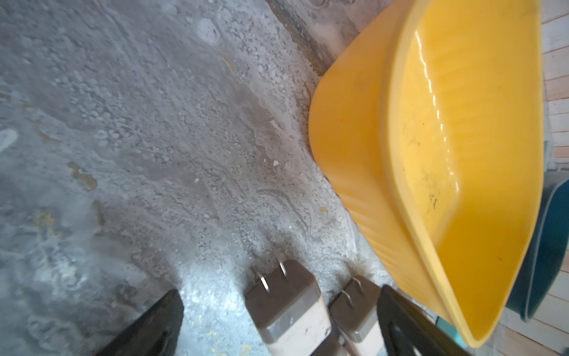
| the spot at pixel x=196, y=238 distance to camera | 104mm. |
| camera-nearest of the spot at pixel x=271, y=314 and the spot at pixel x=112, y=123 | The spot at pixel x=112, y=123. |
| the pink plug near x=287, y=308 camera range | 106mm. |
